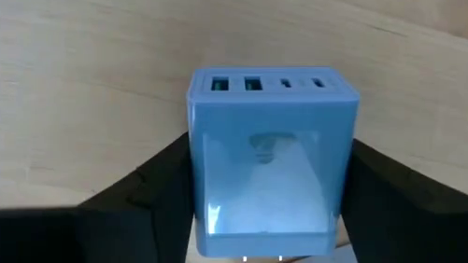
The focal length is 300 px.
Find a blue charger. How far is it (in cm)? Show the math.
Location: (272, 114)
Opposite edges: (192, 162), (347, 162)
Apparent size = 347 − 192 = 155 px
Actual size ≈ 4.0 cm
Depth = focal length × actual size ÷ apparent size = 300 × 4.0 ÷ 155 = 7.7 cm
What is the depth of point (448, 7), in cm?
9.0
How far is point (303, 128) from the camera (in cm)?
7.5
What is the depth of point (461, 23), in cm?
9.2
